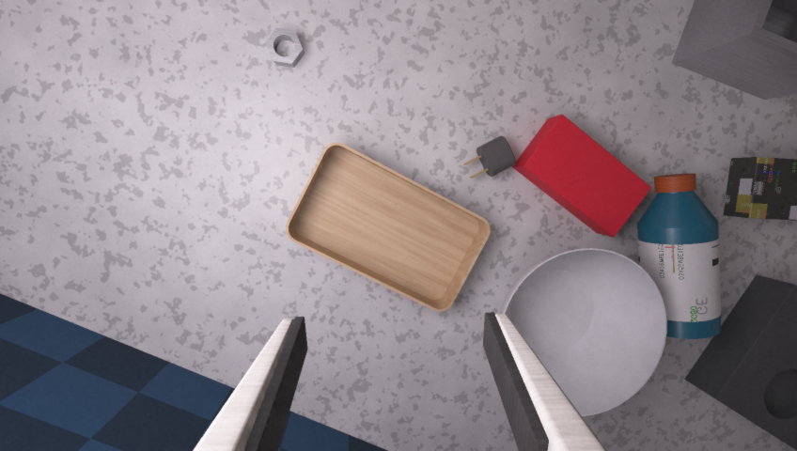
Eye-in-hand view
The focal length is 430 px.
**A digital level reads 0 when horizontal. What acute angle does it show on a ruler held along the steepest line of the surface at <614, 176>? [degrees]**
0

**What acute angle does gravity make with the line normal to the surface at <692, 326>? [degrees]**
21

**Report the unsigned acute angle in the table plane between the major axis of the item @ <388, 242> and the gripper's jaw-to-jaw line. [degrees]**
29

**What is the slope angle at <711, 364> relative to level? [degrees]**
90

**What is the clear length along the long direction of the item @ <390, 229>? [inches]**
5.9

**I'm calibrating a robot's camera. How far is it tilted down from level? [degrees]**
82

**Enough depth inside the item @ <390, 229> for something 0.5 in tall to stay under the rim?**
Yes

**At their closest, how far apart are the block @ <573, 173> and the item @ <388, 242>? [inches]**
2.1

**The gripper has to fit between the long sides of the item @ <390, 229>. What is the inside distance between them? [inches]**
3.3

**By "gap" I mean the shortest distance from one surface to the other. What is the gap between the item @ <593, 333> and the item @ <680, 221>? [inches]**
0.7

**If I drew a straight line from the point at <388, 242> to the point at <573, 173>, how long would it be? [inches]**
6.6

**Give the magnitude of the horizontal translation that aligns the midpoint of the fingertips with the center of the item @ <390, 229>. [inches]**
0.6

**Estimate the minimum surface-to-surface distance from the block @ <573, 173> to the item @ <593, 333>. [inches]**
1.0

